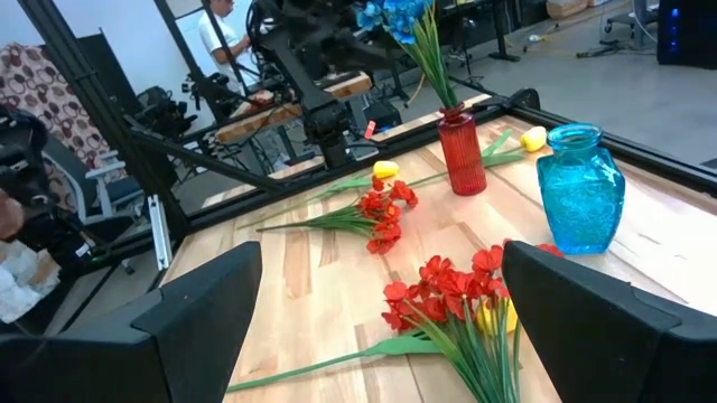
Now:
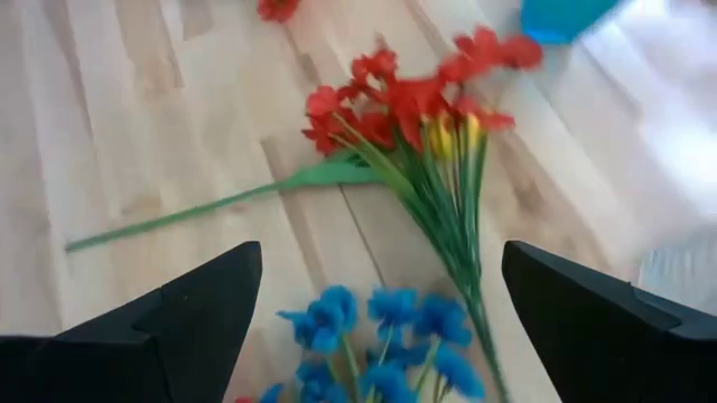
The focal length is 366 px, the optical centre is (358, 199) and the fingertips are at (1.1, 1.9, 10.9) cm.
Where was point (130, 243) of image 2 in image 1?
[248, 394]
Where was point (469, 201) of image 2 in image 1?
[505, 356]
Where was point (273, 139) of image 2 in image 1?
[364, 325]
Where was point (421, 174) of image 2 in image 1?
[465, 337]
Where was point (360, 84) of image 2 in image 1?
[424, 281]
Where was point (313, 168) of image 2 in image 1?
[387, 341]
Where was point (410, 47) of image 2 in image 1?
[469, 264]
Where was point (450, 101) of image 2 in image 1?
[482, 282]
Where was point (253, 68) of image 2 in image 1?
[358, 281]
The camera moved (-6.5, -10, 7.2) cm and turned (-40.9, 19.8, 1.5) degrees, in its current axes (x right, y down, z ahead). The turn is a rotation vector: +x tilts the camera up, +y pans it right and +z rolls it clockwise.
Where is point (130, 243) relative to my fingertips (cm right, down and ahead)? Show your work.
Match in image 1: (248, 394)
Lens distortion: small
With the camera's turn undone = (248, 394) rotated by (40.9, -19.8, -1.5) degrees = (108, 126)
Shift in y = 126 - 243 = -117 px
Pixels from centre = 126 - 199 = -73 px
Depth = (focal length * move down - pixels from centre * move ahead) / shift = (366 * (-10) - (-73) * 7.2) / (-117) = (-3660 - (-525.6)) / (-117) = -3134.4 / (-117) = 26.8 cm
Right of the camera = (x - centre x) * depth / focal length = (130 - 358) * 26.8 / 366 = -16.7 cm
Down from the camera = (y - centre y) * depth / focal length = (243 - 199) * 26.8 / 366 = 3.2 cm
Offset = (right, down, depth) - fingertips = (-16.7, 3.2, 26.8) - (1.1, 1.9, 10.9) = (-17.8, 1.3, 15.9) cm
Is that point where the fingertips would close? no
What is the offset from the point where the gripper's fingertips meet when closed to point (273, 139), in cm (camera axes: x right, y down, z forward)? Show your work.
Match in image 1: (364, 325)
Lens distortion: small
With the camera's turn undone = (364, 325) rotated by (40.9, -19.8, -1.5) degrees = (226, 50)
Shift in y = 50 - 139 = -89 px
Pixels from centre = 50 - 199 = -149 px
Depth = (focal length * move down - pixels from centre * move ahead) / shift = (366 * (-10) - (-149) * 7.2) / (-89) = (-3660 - (-1072.8)) / (-89) = -2587.2 / (-89) = 29.1 cm
Right of the camera = (x - centre x) * depth / focal length = (273 - 358) * 29.1 / 366 = -6.8 cm
Down from the camera = (y - centre y) * depth / focal length = (139 - 199) * 29.1 / 366 = -4.8 cm
Offset = (right, down, depth) - fingertips = (-6.8, -4.8, 29.1) - (1.1, 1.9, 10.9) = (-7.9, -6.7, 18.2) cm
Is that point where the fingertips would close? no
